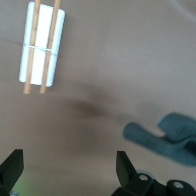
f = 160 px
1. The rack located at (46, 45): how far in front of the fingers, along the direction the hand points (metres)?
0.279 metres along the approach axis.
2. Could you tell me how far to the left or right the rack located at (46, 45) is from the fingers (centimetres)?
My estimate is 8.0 centimetres left.
